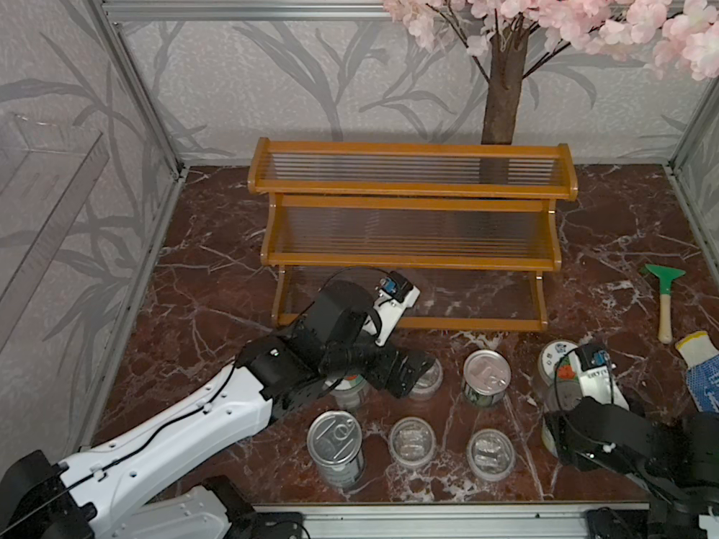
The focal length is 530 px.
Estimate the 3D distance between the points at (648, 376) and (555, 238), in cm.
29.2
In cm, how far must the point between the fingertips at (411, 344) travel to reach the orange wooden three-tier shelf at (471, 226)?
40.0
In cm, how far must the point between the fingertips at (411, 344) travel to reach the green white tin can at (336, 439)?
16.7
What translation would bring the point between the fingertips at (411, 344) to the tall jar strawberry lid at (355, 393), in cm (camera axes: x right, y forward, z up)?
-8.7, 3.4, -8.4
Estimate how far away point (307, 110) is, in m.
1.166
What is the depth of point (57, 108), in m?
0.878
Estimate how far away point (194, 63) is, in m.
1.068
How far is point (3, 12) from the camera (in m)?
0.757
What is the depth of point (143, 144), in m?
1.153
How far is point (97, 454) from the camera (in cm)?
44.7
